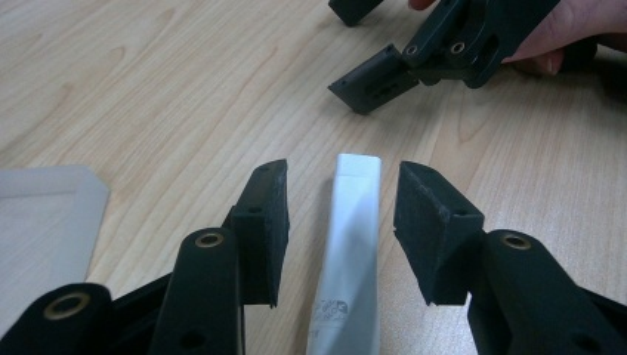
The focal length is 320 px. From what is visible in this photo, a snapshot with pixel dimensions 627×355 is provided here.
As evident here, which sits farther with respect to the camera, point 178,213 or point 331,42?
point 331,42

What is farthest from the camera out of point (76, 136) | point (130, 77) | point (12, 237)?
point (130, 77)

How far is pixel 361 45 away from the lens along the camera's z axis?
210mm

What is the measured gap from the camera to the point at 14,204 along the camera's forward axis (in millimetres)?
153

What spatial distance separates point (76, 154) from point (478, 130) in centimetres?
21.5

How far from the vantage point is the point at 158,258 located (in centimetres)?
13.9

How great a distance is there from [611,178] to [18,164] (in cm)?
30.0

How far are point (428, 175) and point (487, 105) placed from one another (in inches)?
4.57

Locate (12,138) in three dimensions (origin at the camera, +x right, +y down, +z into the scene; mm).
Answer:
(-166, -22, 176)

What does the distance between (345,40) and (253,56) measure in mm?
62

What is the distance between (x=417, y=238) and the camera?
8.8cm

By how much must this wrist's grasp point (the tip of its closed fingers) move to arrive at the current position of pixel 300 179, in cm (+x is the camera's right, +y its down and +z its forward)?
(-1.6, -0.7, 4.4)

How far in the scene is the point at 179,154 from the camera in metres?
0.167

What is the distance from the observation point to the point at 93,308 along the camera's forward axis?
54 mm

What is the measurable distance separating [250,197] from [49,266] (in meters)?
0.118

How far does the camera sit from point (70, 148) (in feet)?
0.563

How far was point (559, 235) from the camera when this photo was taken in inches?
5.50

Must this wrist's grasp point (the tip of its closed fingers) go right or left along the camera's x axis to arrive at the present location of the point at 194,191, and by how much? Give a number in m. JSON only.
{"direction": "left", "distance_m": 0.067}

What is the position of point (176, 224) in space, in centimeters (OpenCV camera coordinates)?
(-6.3, 2.1, 14.7)

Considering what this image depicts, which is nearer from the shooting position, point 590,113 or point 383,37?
point 590,113

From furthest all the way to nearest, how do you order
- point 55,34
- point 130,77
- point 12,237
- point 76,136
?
point 55,34
point 130,77
point 76,136
point 12,237

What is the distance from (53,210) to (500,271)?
0.183 meters

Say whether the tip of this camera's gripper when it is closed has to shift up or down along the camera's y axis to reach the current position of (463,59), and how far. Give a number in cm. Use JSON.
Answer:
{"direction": "up", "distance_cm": 5.3}

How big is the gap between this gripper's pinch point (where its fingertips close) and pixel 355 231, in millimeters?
15

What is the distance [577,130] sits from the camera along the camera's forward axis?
0.170m

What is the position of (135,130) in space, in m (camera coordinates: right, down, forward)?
(-0.099, -0.026, 0.177)

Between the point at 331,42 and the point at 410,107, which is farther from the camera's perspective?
the point at 331,42
